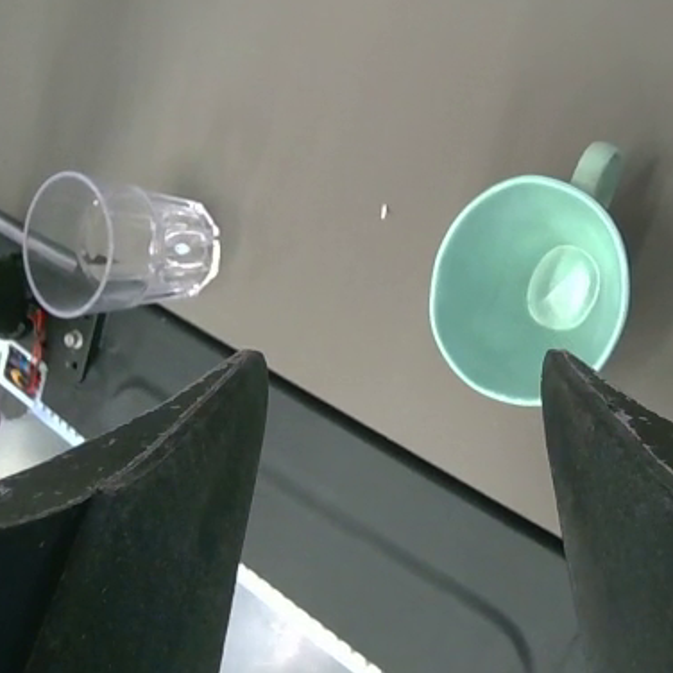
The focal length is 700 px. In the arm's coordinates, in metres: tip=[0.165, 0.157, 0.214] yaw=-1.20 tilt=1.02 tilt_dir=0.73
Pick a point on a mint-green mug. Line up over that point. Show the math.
Mint-green mug: at (530, 271)
Where the gripper would land: (604, 333)
Gap right in the image ~ -0.045 m
Gap up in the image ~ 0.028 m
Image right, in the arm's axes = (cos(yaw), sin(yaw)) = (cos(-1.20), sin(-1.20)) = (0.362, -0.932)
Image up, in the arm's axes = (-sin(yaw), cos(yaw)) = (0.932, 0.362)
Move = gap right * image right + gap up * image up = -0.045 * (0.362, -0.932) + 0.028 * (0.932, 0.362) = (0.010, 0.052) m
New position = tip + move = (0.165, 0.157) + (0.010, 0.052) = (0.175, 0.209) m
Distance to move = sqrt(0.010**2 + 0.052**2) = 0.053 m
Lined up before moving (within 0.02 m)? 0.053 >= 0.02, so no
